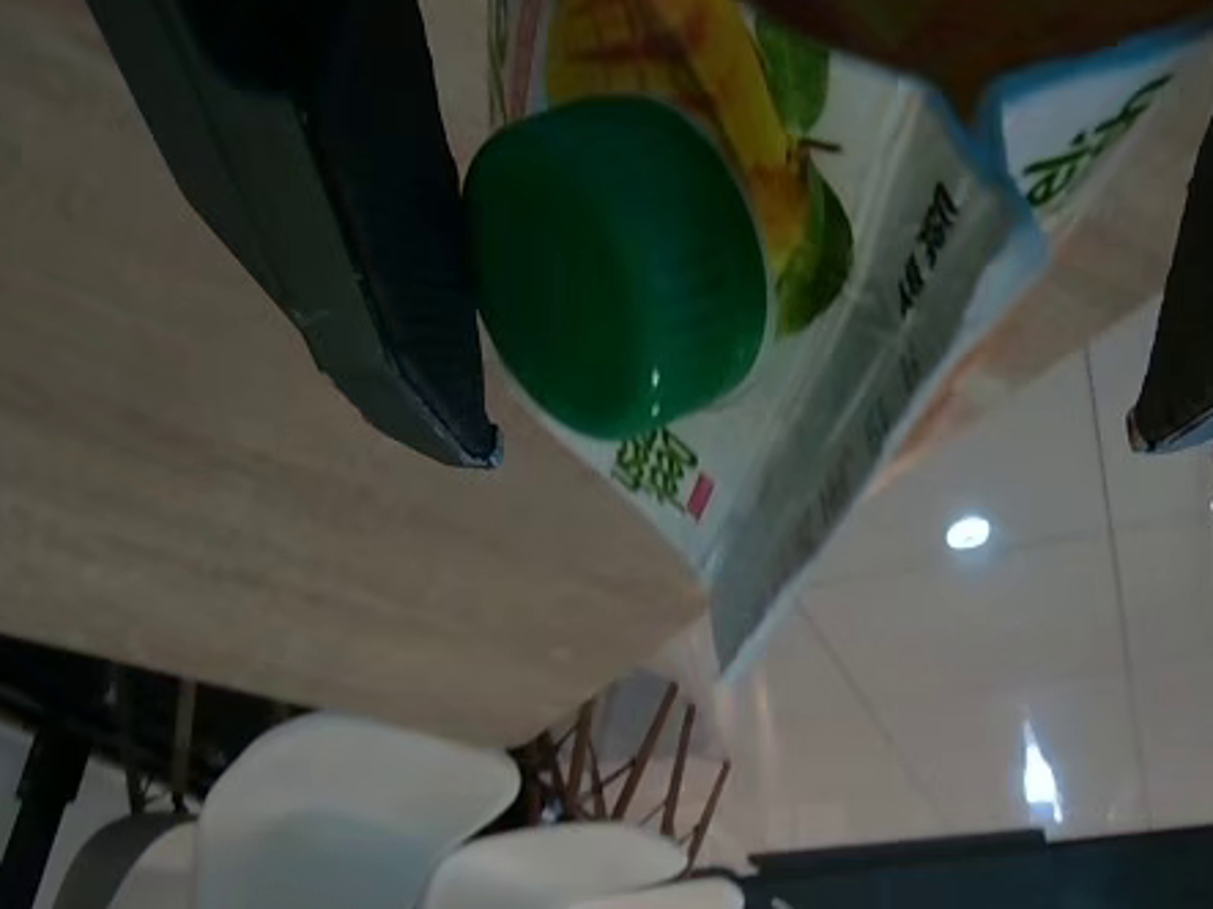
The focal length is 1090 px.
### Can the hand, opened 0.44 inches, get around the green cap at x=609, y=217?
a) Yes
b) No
b

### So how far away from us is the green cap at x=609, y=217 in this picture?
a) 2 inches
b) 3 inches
b

